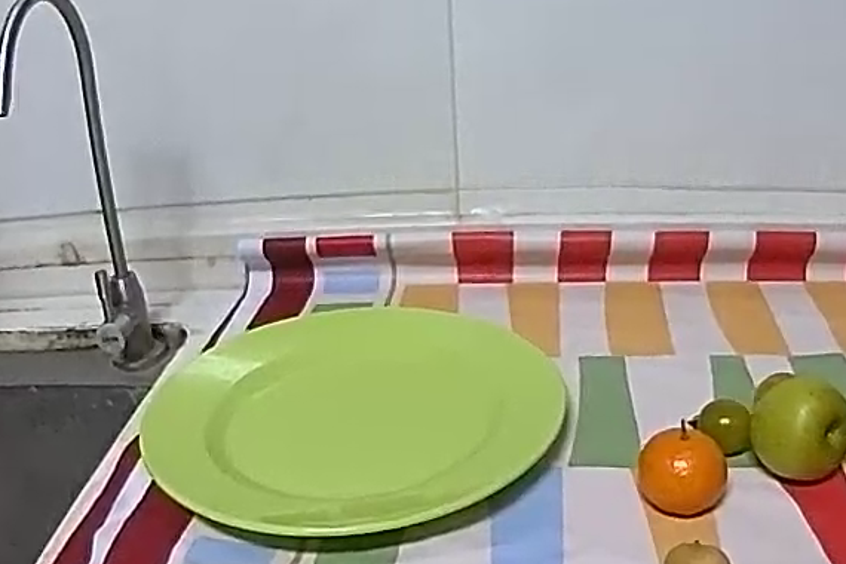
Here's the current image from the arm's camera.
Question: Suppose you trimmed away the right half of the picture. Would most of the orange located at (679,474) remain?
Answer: no

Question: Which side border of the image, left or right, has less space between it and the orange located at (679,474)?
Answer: right

